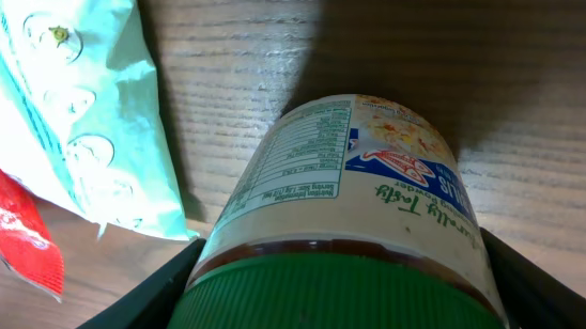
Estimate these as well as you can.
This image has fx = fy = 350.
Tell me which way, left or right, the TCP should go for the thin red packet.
left

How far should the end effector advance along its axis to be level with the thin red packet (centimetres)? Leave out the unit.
4.1

